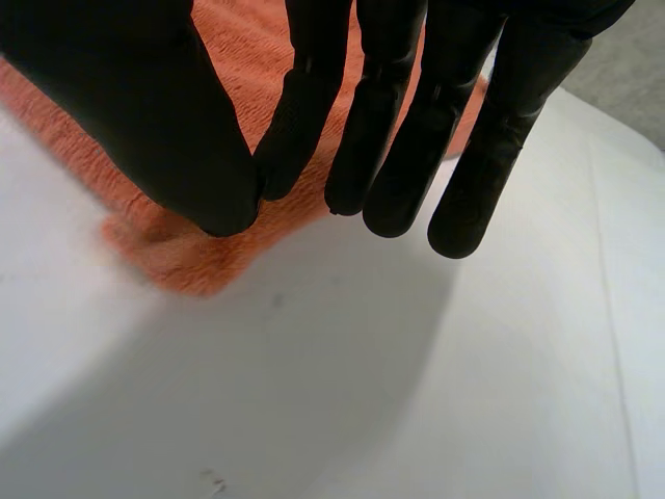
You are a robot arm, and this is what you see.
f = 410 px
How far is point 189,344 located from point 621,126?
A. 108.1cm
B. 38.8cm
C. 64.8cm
C. 64.8cm
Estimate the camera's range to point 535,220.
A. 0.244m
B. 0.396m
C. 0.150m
A. 0.244m
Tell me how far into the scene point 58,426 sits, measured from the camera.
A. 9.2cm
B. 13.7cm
A. 9.2cm
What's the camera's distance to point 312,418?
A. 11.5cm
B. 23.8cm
A. 11.5cm
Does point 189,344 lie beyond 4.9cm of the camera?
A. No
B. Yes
B. Yes
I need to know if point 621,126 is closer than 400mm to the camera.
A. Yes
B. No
B. No
